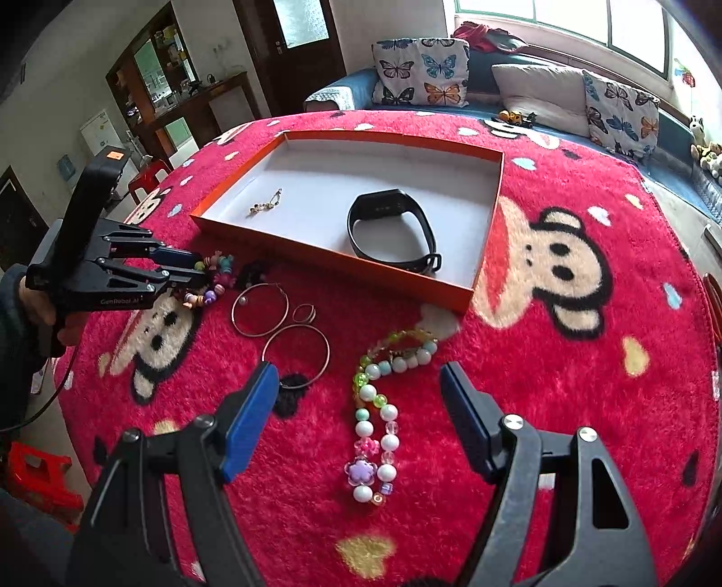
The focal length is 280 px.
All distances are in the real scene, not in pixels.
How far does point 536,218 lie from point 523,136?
21.1cm

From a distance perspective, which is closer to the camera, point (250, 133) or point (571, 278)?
point (571, 278)

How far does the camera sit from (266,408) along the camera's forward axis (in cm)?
9.8

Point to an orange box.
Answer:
[343, 264]

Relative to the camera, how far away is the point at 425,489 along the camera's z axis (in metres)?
0.116

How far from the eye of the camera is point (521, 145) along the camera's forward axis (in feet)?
0.967

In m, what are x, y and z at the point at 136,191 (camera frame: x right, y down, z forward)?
(-1.836, -0.847, 1.574)

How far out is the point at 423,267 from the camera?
0.613 ft

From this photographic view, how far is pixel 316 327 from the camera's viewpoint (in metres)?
0.191

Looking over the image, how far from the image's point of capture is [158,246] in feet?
0.710

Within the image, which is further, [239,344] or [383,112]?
[383,112]

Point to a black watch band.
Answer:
[393,230]

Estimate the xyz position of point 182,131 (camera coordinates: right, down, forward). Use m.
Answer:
(-2.867, -2.614, 3.153)

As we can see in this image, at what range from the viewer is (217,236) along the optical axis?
27.1 centimetres

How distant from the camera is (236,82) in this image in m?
1.753

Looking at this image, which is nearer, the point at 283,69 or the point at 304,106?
the point at 304,106

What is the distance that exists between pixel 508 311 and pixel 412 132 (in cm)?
30.1

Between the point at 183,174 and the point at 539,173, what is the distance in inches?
24.74

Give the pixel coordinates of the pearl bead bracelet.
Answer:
(384,407)

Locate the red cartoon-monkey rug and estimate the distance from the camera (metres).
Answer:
(587, 384), 0.125 metres

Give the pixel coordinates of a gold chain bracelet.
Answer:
(266, 204)

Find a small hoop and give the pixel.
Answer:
(305, 313)

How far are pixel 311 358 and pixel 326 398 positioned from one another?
0.031 meters
